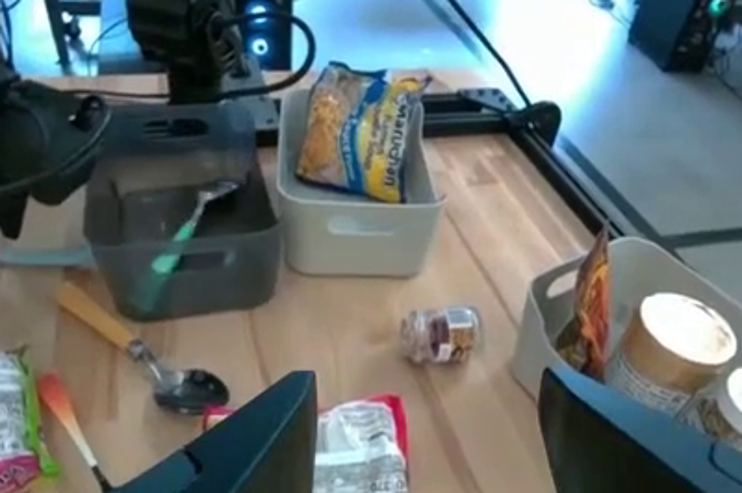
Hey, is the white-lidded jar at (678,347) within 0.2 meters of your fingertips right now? no
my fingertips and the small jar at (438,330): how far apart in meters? 0.336 meters
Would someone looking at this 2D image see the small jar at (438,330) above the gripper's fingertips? yes
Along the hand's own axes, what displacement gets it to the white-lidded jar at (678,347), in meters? right by 0.157 meters / down by 0.090 meters / forward by 0.218 meters
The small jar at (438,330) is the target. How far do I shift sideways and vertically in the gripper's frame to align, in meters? right by 0.028 meters / down by 0.121 meters
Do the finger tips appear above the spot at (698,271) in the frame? no
